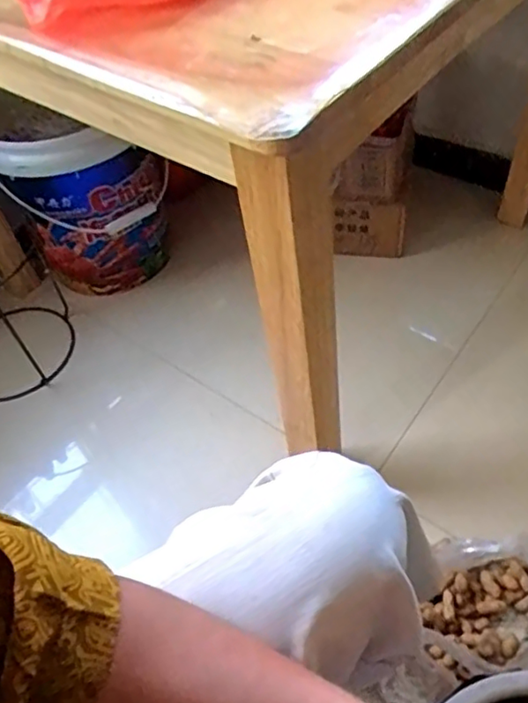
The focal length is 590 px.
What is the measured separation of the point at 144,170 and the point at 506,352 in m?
0.734

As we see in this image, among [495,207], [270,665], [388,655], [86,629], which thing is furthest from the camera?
[495,207]

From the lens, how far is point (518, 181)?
1.201 metres

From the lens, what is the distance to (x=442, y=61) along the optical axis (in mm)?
612

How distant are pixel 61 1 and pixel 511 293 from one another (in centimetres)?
92.2

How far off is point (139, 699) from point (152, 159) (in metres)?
0.959

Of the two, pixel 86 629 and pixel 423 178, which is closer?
pixel 86 629

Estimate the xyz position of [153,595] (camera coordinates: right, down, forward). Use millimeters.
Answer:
(-64, 143, 353)

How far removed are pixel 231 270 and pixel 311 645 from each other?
102.5cm

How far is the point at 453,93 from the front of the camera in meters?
1.354

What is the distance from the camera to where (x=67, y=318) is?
122.4 cm

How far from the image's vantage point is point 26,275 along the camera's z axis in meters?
1.174

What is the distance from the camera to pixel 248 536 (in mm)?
393

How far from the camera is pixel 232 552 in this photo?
39.1 cm

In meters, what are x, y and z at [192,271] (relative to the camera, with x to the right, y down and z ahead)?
(-0.155, -0.176, 1.293)

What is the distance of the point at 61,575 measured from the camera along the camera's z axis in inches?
12.39

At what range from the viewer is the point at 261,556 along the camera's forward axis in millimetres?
386

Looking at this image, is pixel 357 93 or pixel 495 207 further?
pixel 495 207

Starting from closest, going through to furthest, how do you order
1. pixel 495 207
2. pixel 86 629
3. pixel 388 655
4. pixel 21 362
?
pixel 86 629, pixel 388 655, pixel 21 362, pixel 495 207

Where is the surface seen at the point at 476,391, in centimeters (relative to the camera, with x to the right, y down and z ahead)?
(35.9, 6.7, 98.2)

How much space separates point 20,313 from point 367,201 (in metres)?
0.748

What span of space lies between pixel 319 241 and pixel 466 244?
0.789 metres

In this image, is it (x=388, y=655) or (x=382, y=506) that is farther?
(x=388, y=655)
